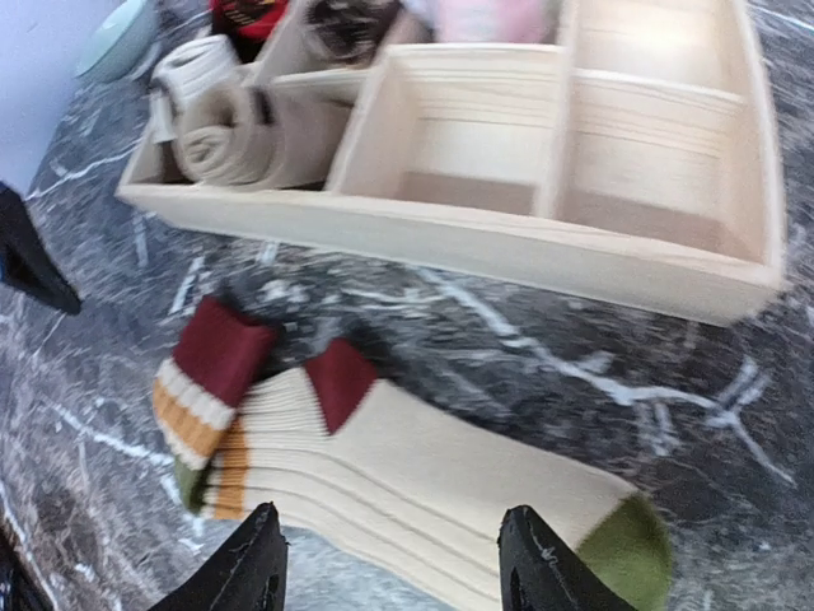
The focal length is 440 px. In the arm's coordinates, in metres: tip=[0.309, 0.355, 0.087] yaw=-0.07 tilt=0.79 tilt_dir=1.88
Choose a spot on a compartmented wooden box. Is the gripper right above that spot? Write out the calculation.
Compartmented wooden box: at (600, 164)
Spot straight below the gripper: (464, 486)
Gap right in the image ~ 0.069 m
Gap up in the image ~ 0.131 m
Image right, in the arm's axes = (cos(yaw), sin(yaw)) = (cos(-0.07), sin(-0.07)) = (0.998, -0.070)
Image up, in the arm's axes = (-sin(yaw), cos(yaw)) = (0.070, 0.998)
Move = gap right * image right + gap up * image up = 0.069 * (0.998, -0.070) + 0.131 * (0.070, 0.998) = (0.078, 0.126) m
Goal = tip + move = (0.309, 0.355) + (0.078, 0.126) = (0.387, 0.481) m
Distance to move = sqrt(0.078**2 + 0.126**2) = 0.148 m
Lined up (within 0.02 m)? 0.148 >= 0.02, so no
